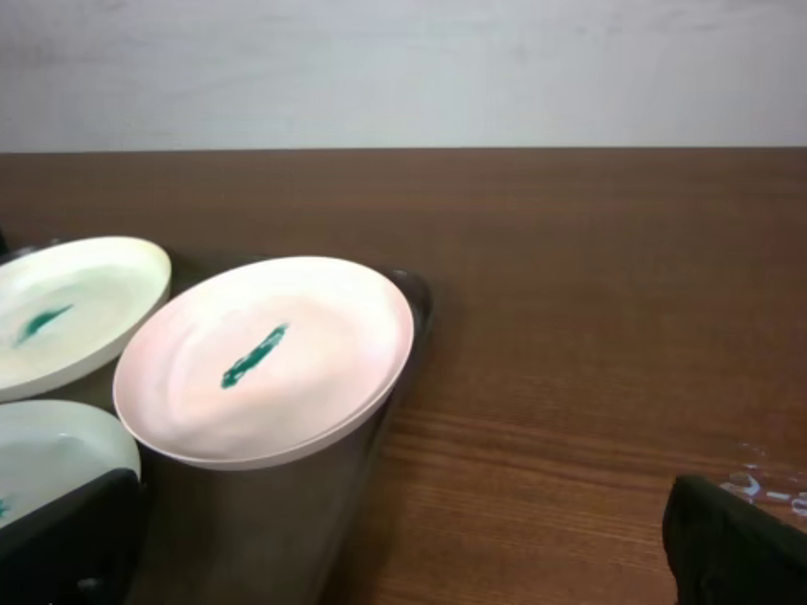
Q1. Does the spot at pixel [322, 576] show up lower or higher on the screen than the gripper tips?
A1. The spot at pixel [322, 576] is lower in the photo.

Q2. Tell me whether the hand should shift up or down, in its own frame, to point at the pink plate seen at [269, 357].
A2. In the end effector's frame, pointing straight at the pink plate seen at [269, 357] requires the gripper to move down.

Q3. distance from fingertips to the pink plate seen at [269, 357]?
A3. Around 0.280 m to the pink plate seen at [269, 357].

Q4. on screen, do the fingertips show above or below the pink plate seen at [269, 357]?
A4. The fingertips appear below the pink plate seen at [269, 357] in the frame.

